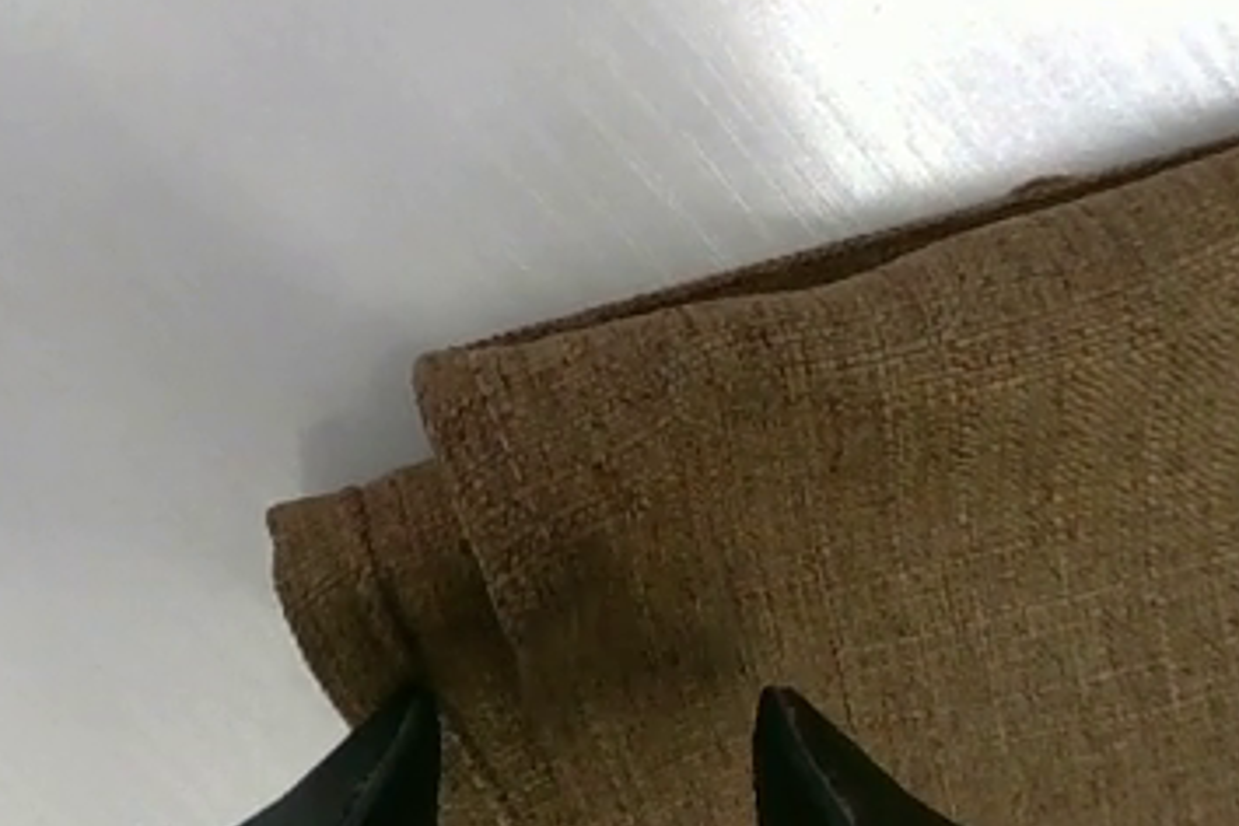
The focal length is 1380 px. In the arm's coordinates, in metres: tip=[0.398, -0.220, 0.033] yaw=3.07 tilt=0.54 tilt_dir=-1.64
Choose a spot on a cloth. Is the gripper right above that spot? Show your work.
Cloth: pixel (1237, 516)
Going straight down, the gripper lands at: (592, 698)
Error right in the picture: about 0.073 m
Error up in the picture: about 0.020 m
Picture right, in the arm's axes = (cos(yaw), sin(yaw)) = (cos(3.07), sin(3.07)) = (-0.997, 0.072)
Picture up, in the arm's axes = (-sin(yaw), cos(yaw)) = (-0.072, -0.997)
Move = error right * picture right + error up * picture up = 0.073 * (-0.997, 0.072) + 0.020 * (-0.072, -0.997) = (-0.074, -0.015) m
Target = tip + move = (0.398, -0.220) + (-0.074, -0.015) = (0.324, -0.235) m
Length of the move = sqrt((-0.074)^2 + (-0.015)^2) = 0.076 m
Lined up (within 0.02 m)? 0.076 >= 0.02, so no
